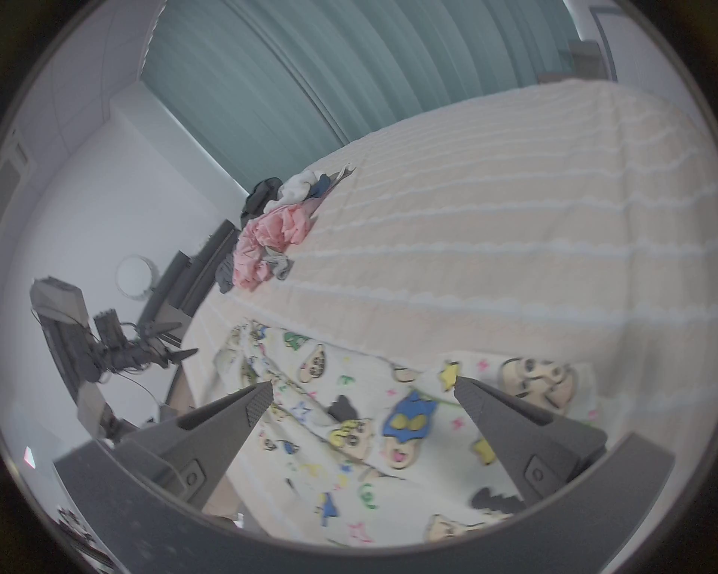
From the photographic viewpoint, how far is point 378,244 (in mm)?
308

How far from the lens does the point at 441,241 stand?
240mm

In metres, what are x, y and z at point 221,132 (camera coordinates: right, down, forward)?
(-1.418, -1.603, 1.398)

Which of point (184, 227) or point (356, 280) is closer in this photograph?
point (356, 280)

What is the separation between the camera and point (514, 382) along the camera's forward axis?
3.69 inches

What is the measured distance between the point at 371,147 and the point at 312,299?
0.743m

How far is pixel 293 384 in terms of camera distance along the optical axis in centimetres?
22.0

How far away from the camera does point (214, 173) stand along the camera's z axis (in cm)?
181.0

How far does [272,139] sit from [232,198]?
104.2 cm

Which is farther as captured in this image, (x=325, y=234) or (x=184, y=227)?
(x=184, y=227)

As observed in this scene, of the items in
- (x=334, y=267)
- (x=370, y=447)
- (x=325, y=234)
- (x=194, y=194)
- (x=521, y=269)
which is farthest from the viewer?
(x=194, y=194)

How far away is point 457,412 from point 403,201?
342mm

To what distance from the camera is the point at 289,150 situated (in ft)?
4.925

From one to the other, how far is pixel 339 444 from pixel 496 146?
1.786 feet

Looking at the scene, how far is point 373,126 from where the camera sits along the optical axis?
1130 millimetres

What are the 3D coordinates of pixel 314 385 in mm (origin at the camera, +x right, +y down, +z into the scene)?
(-52, 115, 210)

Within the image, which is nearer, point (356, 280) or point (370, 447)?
point (370, 447)

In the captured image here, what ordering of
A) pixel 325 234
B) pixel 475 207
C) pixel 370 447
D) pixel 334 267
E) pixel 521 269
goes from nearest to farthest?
1. pixel 370 447
2. pixel 521 269
3. pixel 475 207
4. pixel 334 267
5. pixel 325 234

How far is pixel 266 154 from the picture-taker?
5.218ft

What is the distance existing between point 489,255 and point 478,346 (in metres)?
0.105

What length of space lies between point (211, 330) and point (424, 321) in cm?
67.7

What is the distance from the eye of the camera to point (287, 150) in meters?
1.502

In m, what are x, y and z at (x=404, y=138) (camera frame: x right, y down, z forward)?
(0.167, -0.542, 0.591)
